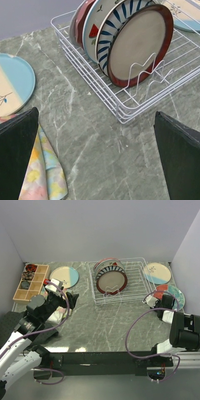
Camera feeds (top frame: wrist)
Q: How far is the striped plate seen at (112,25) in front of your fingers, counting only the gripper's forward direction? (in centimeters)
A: 30 centimeters.
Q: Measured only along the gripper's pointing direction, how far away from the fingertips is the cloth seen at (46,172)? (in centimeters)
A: 4 centimeters.
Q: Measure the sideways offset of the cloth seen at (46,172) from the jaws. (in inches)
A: Left 4 inches.
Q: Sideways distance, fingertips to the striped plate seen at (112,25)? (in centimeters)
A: Right 2 centimeters.
